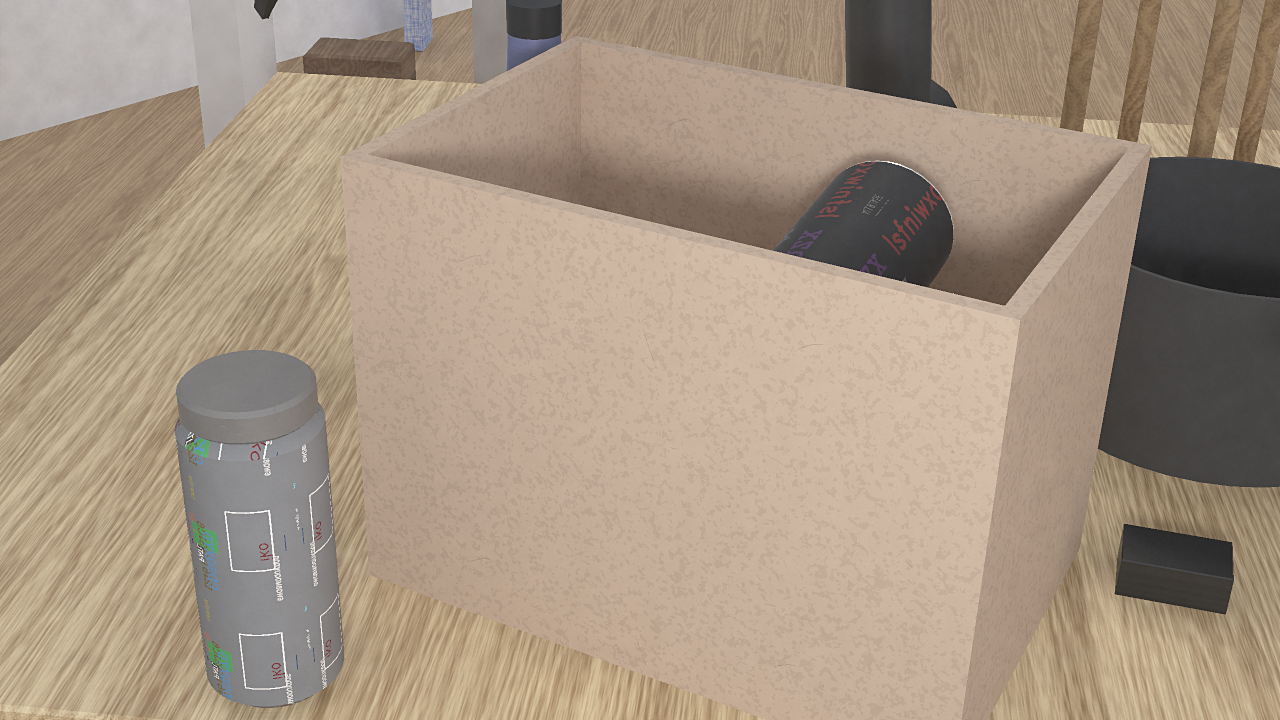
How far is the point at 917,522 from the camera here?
64.8 cm

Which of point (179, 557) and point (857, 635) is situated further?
point (179, 557)

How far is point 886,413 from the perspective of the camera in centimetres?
63.4

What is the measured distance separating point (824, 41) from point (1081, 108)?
2.967 metres

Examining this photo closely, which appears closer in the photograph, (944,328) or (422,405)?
(944,328)

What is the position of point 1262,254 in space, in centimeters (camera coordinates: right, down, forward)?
(38.8, -6.6, 103.4)

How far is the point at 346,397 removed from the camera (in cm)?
97.1

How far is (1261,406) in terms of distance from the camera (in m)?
0.881

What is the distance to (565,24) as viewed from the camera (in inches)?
163.47

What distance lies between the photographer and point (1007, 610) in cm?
71.1

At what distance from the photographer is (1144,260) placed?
1.051 m

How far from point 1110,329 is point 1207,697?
0.172m

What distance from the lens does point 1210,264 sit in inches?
41.34

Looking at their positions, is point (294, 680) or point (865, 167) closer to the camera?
point (294, 680)

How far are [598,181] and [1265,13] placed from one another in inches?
24.49

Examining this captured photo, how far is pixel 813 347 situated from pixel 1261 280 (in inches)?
20.41

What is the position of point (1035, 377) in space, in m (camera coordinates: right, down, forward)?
(0.153, 0.007, 0.640)
